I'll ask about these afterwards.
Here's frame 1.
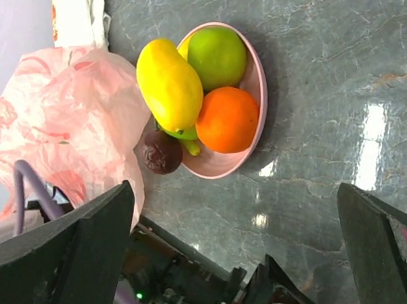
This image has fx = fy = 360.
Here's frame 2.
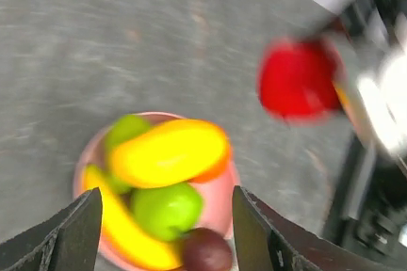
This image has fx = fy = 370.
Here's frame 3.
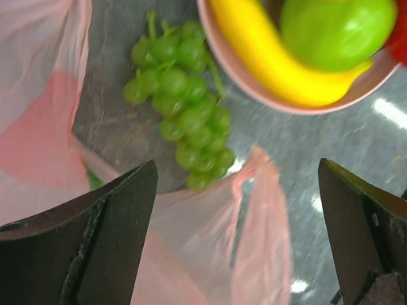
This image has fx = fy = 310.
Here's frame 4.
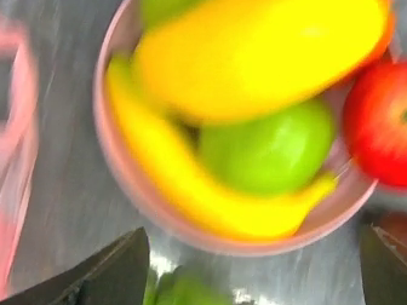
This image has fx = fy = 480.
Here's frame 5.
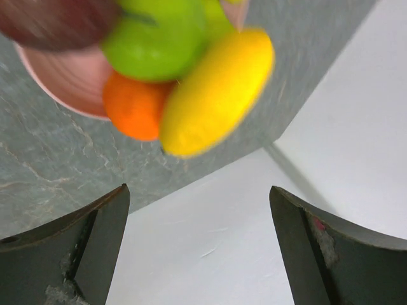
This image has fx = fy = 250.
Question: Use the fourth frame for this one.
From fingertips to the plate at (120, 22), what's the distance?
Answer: 195 mm.

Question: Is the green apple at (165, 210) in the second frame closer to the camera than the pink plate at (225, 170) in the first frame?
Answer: Yep.

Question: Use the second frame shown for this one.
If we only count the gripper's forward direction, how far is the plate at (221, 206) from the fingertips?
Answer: 163 mm.

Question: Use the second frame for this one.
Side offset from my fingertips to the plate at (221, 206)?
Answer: Right by 66 mm.

